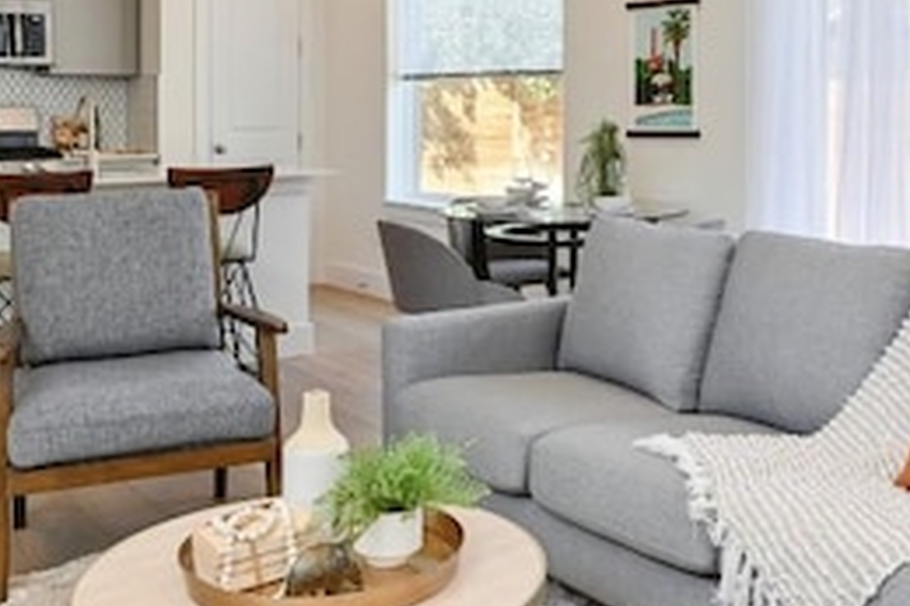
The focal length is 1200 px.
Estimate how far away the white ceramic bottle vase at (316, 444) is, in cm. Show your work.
Edges: (331, 395), (288, 503)
Physical size ≈ 19.8 cm
Size in pixels = sqrt((331 - 288)^2 + (503 - 395)^2) = 116 px
Depth = focal length * physical size / size in pixels = 1200 * 19.8 / 116 = 204.8 cm
